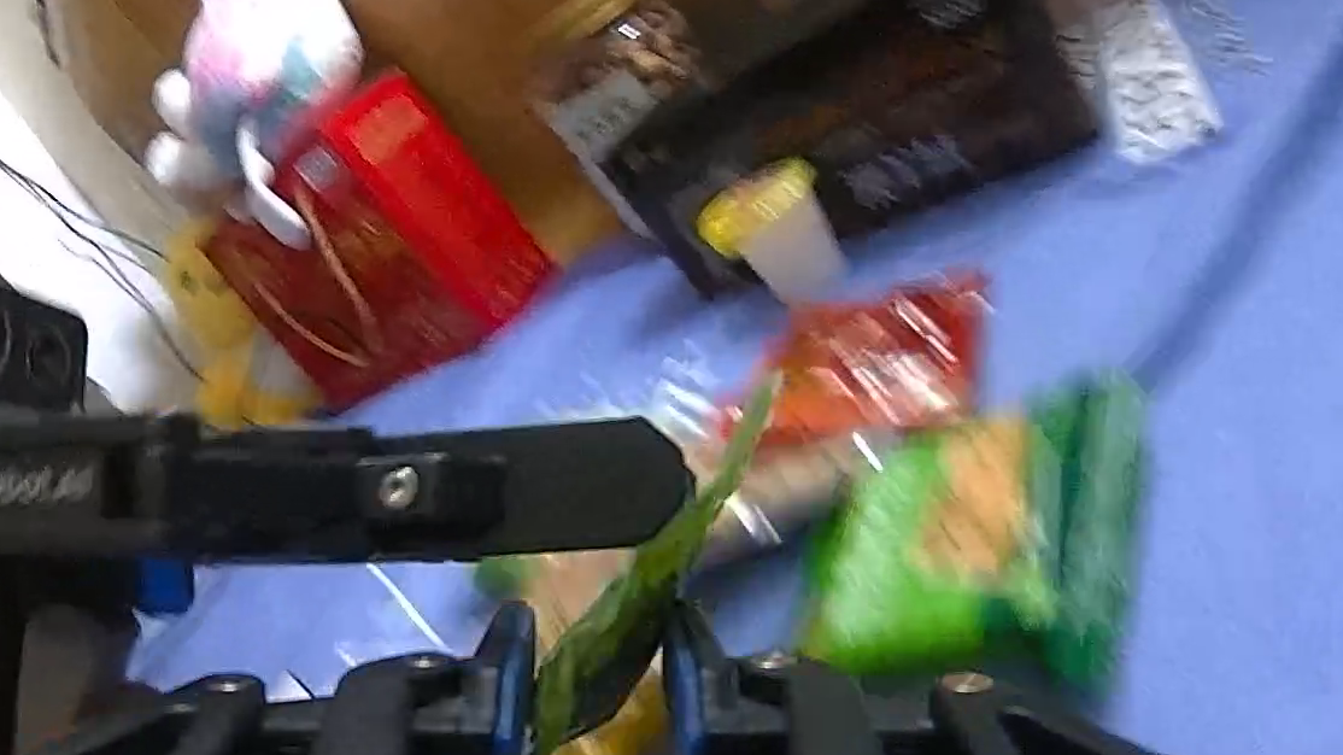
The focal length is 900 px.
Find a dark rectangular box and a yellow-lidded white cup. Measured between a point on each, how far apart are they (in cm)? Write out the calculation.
Dark rectangular box: pixel (872, 105), depth ≈ 31.0 cm
Yellow-lidded white cup: pixel (773, 229), depth ≈ 31.6 cm
Offset in the image plane ≈ 6.2 cm
Depth offset = 31.6 - 31.0 = 0.6 cm
Total distance = √(offset in the image plane² + depth offset²) = √(6.2² + 0.6²) = 6.2 cm
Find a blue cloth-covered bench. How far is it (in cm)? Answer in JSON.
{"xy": [1342, 478], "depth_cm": 12.1}
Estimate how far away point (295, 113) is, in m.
0.556
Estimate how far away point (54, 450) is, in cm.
10.1
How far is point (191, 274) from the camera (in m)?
0.707
